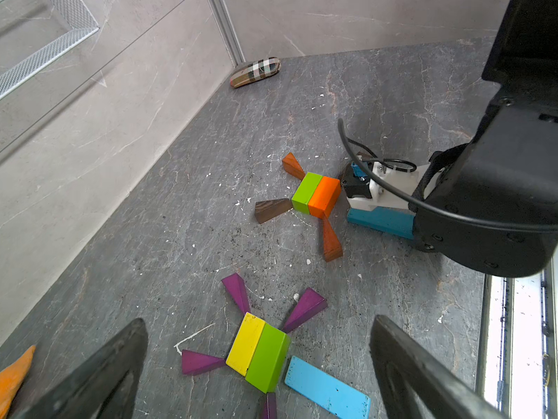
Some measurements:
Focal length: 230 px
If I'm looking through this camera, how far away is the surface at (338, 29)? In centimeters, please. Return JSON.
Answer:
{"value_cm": 65.6}
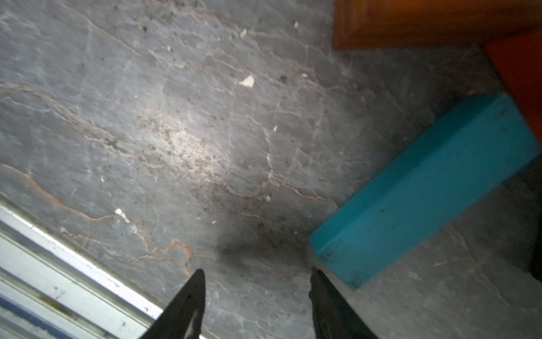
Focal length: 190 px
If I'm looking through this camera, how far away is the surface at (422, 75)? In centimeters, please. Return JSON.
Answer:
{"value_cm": 7.8}
